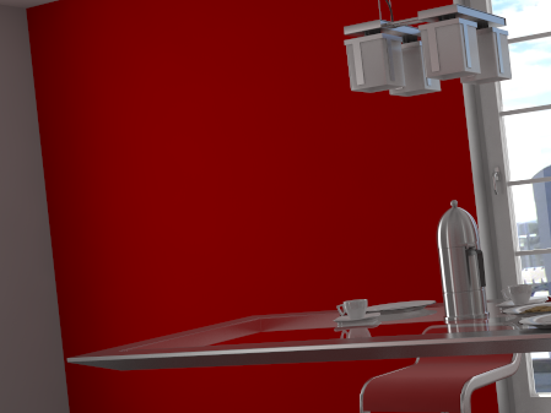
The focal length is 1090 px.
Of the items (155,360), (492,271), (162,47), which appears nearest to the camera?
(155,360)

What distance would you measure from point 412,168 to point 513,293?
2190 mm

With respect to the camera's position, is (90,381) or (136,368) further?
(90,381)

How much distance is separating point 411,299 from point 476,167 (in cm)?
67

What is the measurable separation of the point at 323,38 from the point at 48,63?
5.64 feet

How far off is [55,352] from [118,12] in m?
1.83

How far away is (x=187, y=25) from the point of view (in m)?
5.49

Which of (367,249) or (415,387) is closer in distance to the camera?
(415,387)

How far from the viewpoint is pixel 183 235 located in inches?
219

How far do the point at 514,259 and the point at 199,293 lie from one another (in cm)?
166

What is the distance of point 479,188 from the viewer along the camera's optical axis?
4.71 m

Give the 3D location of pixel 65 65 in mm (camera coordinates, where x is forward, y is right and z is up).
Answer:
(5943, -1099, 747)

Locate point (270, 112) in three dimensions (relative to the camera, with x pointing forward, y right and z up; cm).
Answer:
(523, -2, 45)

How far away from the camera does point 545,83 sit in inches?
181

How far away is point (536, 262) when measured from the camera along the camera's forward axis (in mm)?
4646

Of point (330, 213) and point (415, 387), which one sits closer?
point (415, 387)

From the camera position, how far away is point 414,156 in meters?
4.82

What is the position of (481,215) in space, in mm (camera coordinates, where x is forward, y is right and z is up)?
(4699, 900, -38)

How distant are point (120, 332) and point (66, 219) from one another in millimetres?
684

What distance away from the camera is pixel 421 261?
190 inches

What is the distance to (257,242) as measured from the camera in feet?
17.4

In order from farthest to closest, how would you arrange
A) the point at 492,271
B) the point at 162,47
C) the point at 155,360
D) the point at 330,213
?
the point at 162,47 > the point at 330,213 > the point at 492,271 > the point at 155,360

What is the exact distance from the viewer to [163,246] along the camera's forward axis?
5633mm
